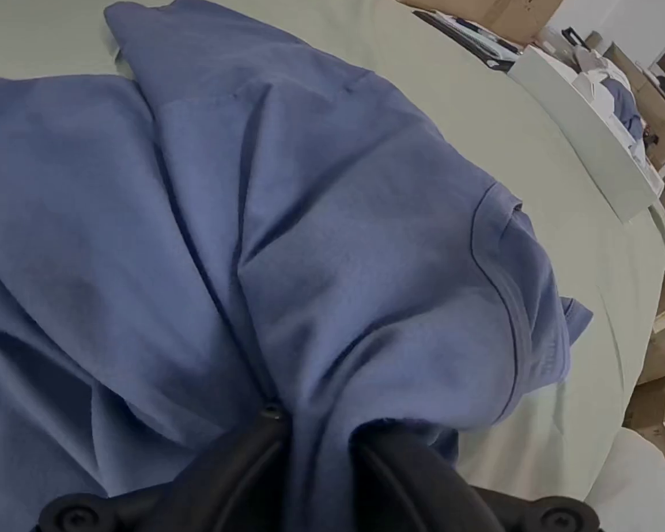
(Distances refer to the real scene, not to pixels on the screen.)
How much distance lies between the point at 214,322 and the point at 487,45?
526mm

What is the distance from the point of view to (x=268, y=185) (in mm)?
138

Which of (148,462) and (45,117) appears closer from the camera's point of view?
(148,462)

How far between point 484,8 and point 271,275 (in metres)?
0.74

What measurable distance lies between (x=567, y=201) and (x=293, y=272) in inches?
11.64

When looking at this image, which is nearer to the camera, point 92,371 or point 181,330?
point 92,371

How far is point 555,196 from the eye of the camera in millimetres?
260

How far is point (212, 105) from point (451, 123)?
0.19m

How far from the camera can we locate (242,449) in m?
0.07

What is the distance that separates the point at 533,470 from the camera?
5.09 inches

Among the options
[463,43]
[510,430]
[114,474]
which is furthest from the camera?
[463,43]

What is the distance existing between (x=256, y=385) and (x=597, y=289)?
0.28m

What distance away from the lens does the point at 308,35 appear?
9.58 inches

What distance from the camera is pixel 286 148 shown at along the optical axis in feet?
0.49

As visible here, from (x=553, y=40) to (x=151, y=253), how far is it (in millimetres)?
1138

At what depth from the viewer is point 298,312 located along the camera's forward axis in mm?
106

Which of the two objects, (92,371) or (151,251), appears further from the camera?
(151,251)

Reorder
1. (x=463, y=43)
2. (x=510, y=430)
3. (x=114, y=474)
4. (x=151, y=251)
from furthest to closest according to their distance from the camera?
1. (x=463, y=43)
2. (x=510, y=430)
3. (x=151, y=251)
4. (x=114, y=474)

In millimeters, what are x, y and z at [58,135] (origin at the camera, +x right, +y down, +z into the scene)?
(-135, -64, 115)

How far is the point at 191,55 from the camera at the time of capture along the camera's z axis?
0.535 feet

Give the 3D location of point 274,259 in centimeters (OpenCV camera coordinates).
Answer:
(-2.1, -0.2, 11.8)

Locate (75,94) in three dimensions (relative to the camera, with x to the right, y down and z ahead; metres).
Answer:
(-0.146, -0.096, 0.130)

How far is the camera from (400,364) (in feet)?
0.30
